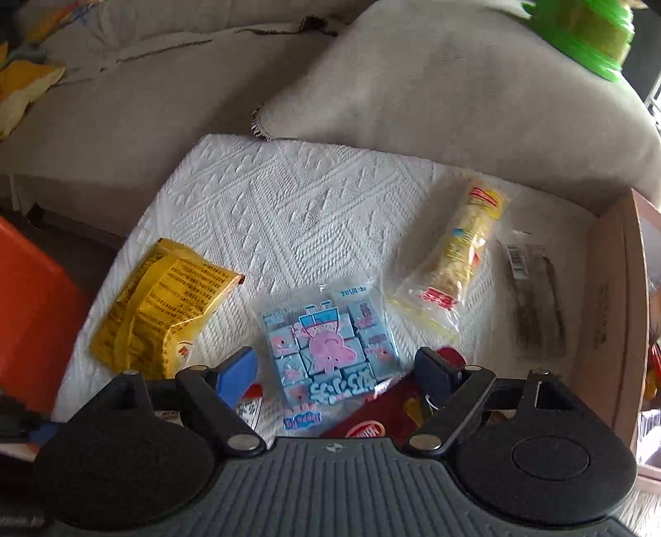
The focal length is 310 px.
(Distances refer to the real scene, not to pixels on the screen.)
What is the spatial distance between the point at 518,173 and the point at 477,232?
8.6 cm

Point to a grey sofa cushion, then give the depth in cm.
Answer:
(454, 91), 17.1 cm

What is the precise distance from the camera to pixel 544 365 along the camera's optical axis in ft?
0.528

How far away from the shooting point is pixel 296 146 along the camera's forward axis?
0.252 m

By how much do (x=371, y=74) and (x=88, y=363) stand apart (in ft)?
0.952

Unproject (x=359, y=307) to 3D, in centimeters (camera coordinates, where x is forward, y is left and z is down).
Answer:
(16.6, -1.3, 1.5)

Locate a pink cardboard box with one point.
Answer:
(614, 314)

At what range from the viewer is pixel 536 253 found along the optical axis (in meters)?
0.194

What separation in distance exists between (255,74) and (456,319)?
1.744ft

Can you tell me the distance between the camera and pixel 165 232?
213mm

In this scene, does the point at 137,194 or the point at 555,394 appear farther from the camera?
the point at 137,194

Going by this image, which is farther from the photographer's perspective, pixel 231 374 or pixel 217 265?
pixel 217 265

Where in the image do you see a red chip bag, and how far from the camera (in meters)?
(384, 413), 0.140 meters

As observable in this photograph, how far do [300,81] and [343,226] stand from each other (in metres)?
0.118

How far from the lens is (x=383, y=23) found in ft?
0.483

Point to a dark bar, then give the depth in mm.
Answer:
(533,296), 180 mm

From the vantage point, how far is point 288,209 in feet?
0.720

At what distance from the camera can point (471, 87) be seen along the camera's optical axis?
0.163 metres

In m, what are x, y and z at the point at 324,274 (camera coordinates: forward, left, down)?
(0.195, 0.006, -0.003)

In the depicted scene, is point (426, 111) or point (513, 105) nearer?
point (513, 105)

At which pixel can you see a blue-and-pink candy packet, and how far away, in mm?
(326, 343), 157 mm

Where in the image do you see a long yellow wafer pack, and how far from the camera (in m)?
(463, 255), 0.175 m

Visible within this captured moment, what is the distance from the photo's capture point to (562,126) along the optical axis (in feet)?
0.497
